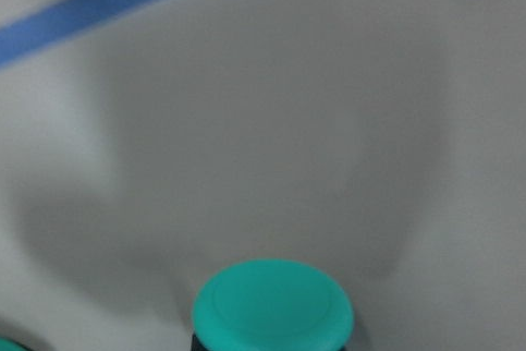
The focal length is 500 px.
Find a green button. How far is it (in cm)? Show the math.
Position in the image: (267, 315)
Edges: (193, 316), (352, 316)
Apparent size = 352 - 193 = 159 px
Physical size ≈ 4.0 cm
Depth = focal length × physical size / apparent size = 500 × 4.0 / 159 = 12.6 cm
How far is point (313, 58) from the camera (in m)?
0.154
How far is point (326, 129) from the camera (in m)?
0.161
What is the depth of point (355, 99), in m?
0.158
